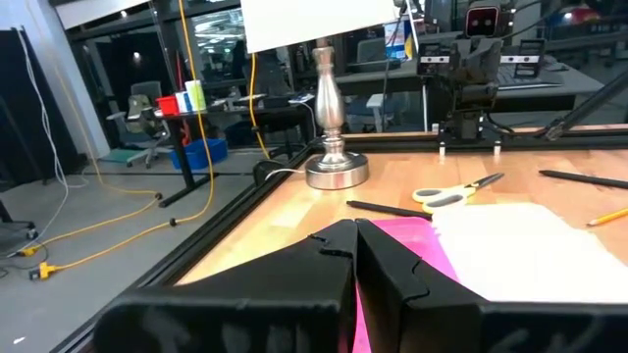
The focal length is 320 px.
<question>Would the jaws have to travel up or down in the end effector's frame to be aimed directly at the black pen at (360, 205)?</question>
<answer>down</answer>
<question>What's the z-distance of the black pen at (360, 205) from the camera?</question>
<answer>51.8 cm</answer>
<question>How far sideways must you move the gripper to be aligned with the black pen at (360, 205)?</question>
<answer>right: 5.9 cm</answer>
